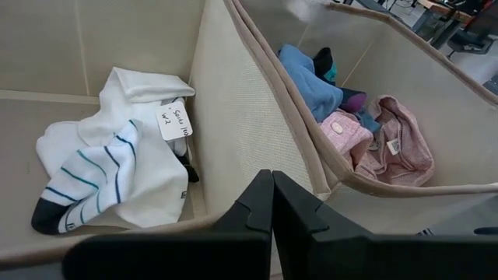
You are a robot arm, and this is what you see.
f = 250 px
Q: how wide is the handwritten paper tag seen at (173, 117), more than 2 centimetres?
A: yes
Q: Tell me how far it is between the blue sock seen at (312, 82) and the pink shirt seen at (405, 144). [cm] Roughly is fine. Answer in a sentence.
A: I'd say 17 centimetres.
Q: Camera-to-handwritten paper tag seen at (173, 117) range (cm)? Roughly is fine. Answer in a sentence.
A: The depth is 32 centimetres.
Q: What's the camera's distance to the pink shirt seen at (405, 144) (cm)? Roughly is fine. Tell me briefly.
A: Somewhere near 36 centimetres.
Q: So how far away from us is the blue sock seen at (312, 82) in this picture (cm)? Roughly is fine. Answer in a sentence.
A: It's about 32 centimetres away.
